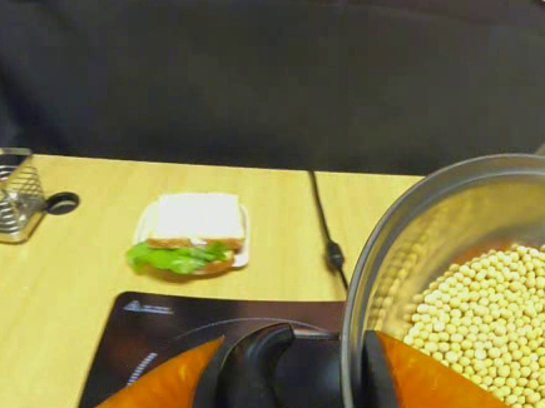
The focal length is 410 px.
| the surface at (213, 6) depth from viewpoint (inches) | 21.3 |
| the steel pot at (489, 207) depth (from camera) (inches) | 8.8 |
| camera range to the black induction cooktop at (150, 319) (inches) | 12.8 |
| more remote of the plate at (241, 254) and the surface at (370, 260) | plate at (241, 254) |
